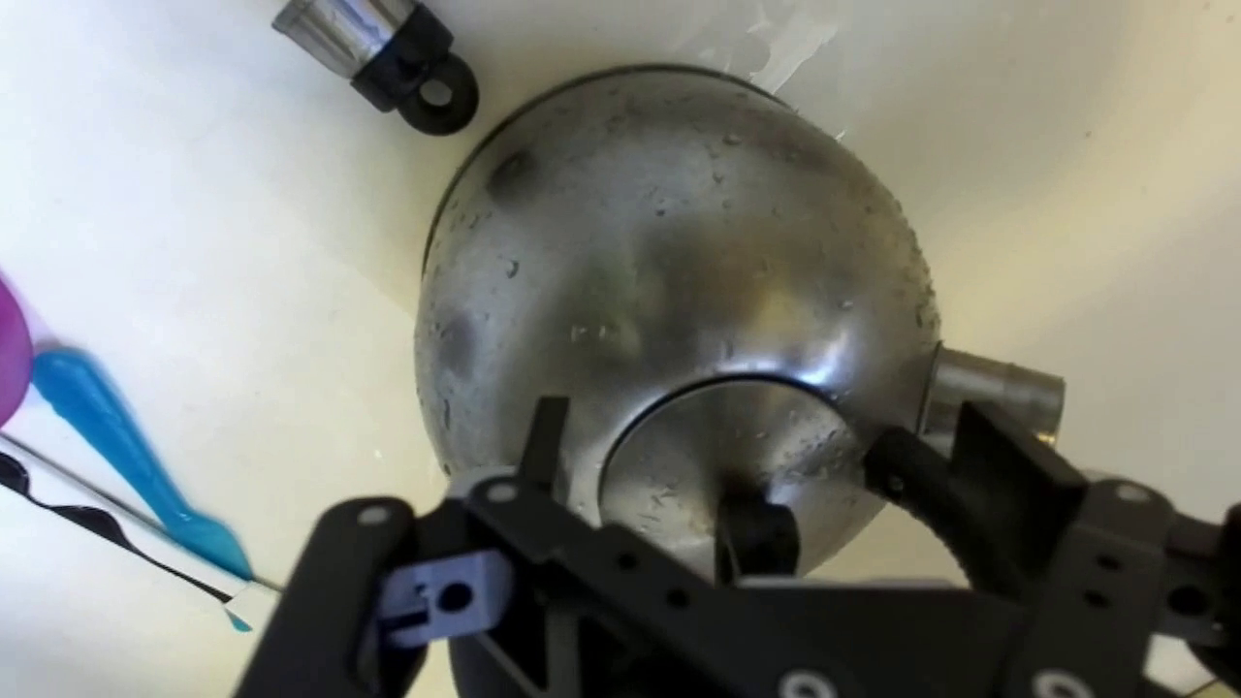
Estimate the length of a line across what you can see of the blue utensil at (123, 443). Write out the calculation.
Physical size ≈ 13.5 cm
Endpoints: (45, 351), (236, 575)
Apparent size = √((236 − 45)² + (575 − 351)²) = 294 px
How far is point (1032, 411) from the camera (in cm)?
20.2
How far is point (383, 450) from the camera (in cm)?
33.3
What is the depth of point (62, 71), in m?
0.235
